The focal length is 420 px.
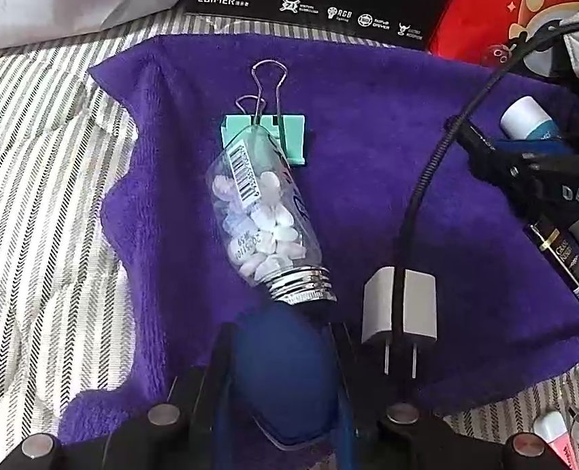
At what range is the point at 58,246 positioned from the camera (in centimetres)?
17.4

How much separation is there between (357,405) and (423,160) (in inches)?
7.73

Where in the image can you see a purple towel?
(184, 137)

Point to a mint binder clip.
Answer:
(279, 137)

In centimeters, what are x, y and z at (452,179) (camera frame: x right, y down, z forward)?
(10.1, -3.4, 24.4)

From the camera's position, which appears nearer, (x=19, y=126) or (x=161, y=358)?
(x=161, y=358)

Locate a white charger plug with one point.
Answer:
[420,307]

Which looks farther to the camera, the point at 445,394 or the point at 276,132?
the point at 276,132

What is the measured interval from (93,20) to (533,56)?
36.5 cm

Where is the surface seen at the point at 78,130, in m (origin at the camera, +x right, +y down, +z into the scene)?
(-0.120, -0.060, 0.212)

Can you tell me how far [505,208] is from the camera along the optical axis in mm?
242

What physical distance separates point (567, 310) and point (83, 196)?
0.920 ft

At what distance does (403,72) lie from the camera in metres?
0.258

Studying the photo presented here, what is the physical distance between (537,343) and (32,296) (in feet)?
0.833

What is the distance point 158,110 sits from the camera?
182 millimetres

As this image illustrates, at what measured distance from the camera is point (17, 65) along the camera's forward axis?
22.9 cm

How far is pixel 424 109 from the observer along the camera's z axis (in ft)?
0.892

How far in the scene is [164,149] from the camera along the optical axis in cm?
17.6

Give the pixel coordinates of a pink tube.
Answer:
(558, 440)

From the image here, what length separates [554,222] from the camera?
238mm

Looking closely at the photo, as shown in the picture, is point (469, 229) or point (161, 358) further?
point (469, 229)
